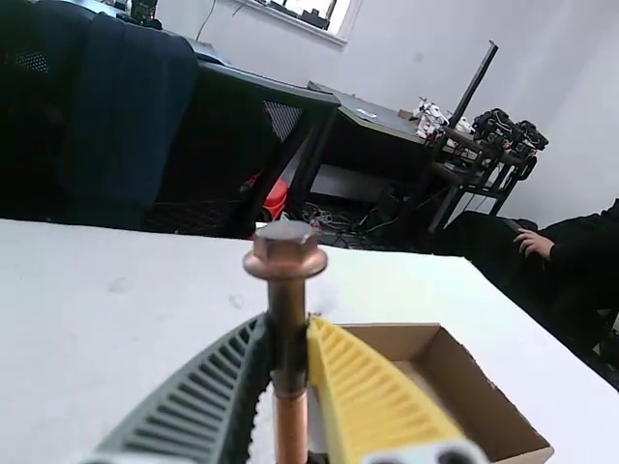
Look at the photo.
**Question:** Give me the depth of the spot at pixel (583,195).
A. 1.42 m
B. 0.87 m
C. 2.33 m
**Answer:** C

**Question:** The spot at pixel (231,266) closer than the spot at pixel (394,202)?
A. Yes
B. No
**Answer:** A

**Question:** The spot at pixel (394,202) is how far from the spot at pixel (583,195)?
A. 0.57 m
B. 0.99 m
**Answer:** B

**Question:** Is it the spot at pixel (238,145) or the spot at pixel (560,47) that's closer to the camera?
A. the spot at pixel (238,145)
B. the spot at pixel (560,47)
**Answer:** A

**Question:** Which of these two is further from the camera: the spot at pixel (189,299), the spot at pixel (568,76)?
A. the spot at pixel (568,76)
B. the spot at pixel (189,299)
**Answer:** A

